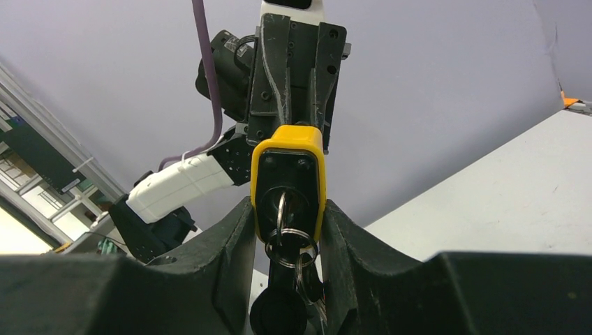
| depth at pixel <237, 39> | 12.4 in |
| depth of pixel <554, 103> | 29.4 in |
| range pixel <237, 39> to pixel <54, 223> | 115.9 in |
